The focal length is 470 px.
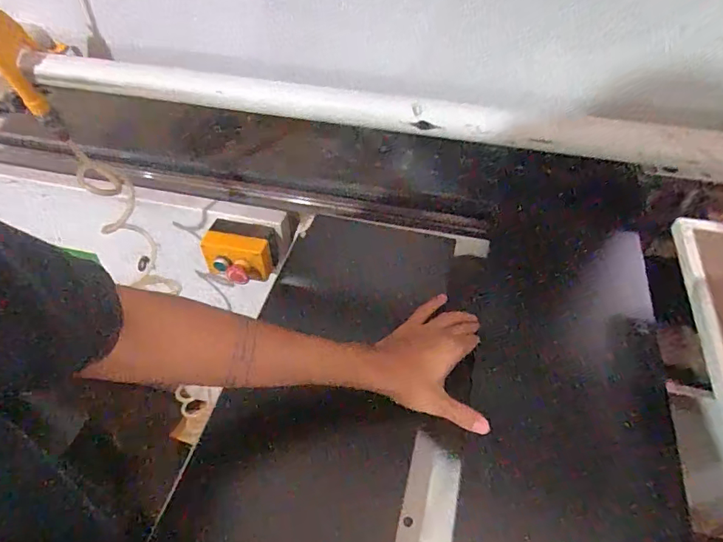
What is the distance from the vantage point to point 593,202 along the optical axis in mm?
745

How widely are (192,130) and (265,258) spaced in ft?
0.939

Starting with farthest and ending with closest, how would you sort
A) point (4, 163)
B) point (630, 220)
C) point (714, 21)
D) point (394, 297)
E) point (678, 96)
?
1. point (4, 163)
2. point (630, 220)
3. point (394, 297)
4. point (678, 96)
5. point (714, 21)

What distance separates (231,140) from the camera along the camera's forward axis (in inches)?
32.76

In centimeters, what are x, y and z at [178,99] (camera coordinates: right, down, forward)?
(-18.7, -17.5, 47.6)

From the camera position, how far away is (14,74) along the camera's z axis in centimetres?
47.7

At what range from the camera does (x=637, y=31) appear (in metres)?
0.417

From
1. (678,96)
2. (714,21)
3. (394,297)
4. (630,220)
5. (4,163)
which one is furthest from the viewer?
(4,163)

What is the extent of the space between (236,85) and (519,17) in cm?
27.2

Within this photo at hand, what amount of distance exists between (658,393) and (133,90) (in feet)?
2.159

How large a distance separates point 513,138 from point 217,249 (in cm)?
49.8

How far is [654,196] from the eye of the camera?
0.728 m

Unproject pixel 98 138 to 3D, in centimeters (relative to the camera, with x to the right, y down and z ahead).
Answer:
(-49.1, -24.8, 86.2)

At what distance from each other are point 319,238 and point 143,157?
0.415 m

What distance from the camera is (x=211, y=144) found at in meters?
0.844

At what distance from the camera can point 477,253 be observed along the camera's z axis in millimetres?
693

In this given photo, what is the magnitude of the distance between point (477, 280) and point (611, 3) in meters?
0.362

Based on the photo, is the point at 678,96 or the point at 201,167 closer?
the point at 678,96

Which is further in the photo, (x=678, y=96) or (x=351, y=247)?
(x=351, y=247)

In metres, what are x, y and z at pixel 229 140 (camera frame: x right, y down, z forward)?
(-0.234, -0.232, 0.832)

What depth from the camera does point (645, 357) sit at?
57.4cm

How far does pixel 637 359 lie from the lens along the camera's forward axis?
0.576 meters

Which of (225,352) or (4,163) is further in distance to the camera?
(4,163)
